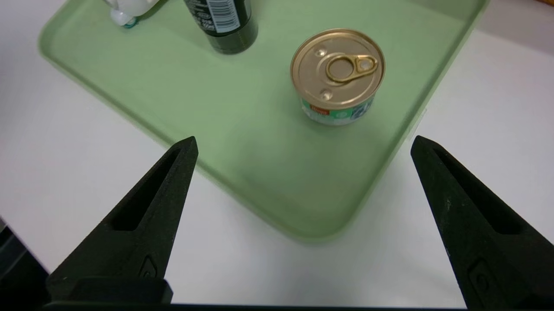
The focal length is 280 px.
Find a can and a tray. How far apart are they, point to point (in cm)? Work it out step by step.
Can: pixel (337, 64), depth ~ 20.0 cm
Tray: pixel (301, 167), depth ~ 21.9 cm
Gap in the image plane ~ 7.9 cm
Depth gap = 21.9 - 20.0 = 1.9 cm
Distance = sqrt(gap in the image plane**2 + depth gap**2) = sqrt(7.9**2 + 1.9**2) = 8.1 cm
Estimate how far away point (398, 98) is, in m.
0.221
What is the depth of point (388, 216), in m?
0.199
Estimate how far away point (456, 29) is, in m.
0.229
